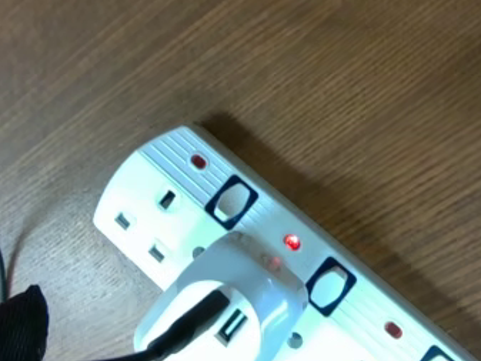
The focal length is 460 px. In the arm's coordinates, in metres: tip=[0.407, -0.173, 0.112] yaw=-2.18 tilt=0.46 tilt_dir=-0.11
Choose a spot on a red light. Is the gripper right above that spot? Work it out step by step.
Red light: pixel (291, 240)
Spot straight below the gripper: (332, 217)
Gap right in the image: about -0.016 m
Gap up in the image: about -0.007 m
Image right, in the arm's axes = (cos(yaw), sin(yaw)) = (cos(-2.18), sin(-2.18)) = (-0.572, -0.820)
Image up, in the arm's axes = (-sin(yaw), cos(yaw)) = (0.820, -0.572)
Move = gap right * image right + gap up * image up = -0.016 * (-0.572, -0.820) + (-0.007) * (0.820, -0.572) = (0.003, 0.017) m
New position = tip + move = (0.407, -0.173) + (0.003, 0.017) = (0.410, -0.156) m
Length of the move = sqrt(0.003^2 + 0.017^2) = 0.017 m
Lined up (within 0.02 m)? 0.017 < 0.02, so yes
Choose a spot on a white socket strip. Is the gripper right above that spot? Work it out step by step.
White socket strip: pixel (377, 357)
Spot straight below the gripper: (332, 217)
Gap right in the image: about 0.021 m
Gap up in the image: about -0.053 m
Image right, in the arm's axes = (cos(yaw), sin(yaw)) = (cos(-2.18), sin(-2.18)) = (-0.572, -0.820)
Image up, in the arm's axes = (-sin(yaw), cos(yaw)) = (0.820, -0.572)
Move = gap right * image right + gap up * image up = 0.021 * (-0.572, -0.820) + (-0.053) * (0.820, -0.572) = (-0.055, 0.013) m
New position = tip + move = (0.407, -0.173) + (-0.055, 0.013) = (0.352, -0.160) m
Length of the move = sqrt((-0.055)^2 + 0.013^2) = 0.057 m
Lined up (within 0.02 m)? 0.057 >= 0.02, so no
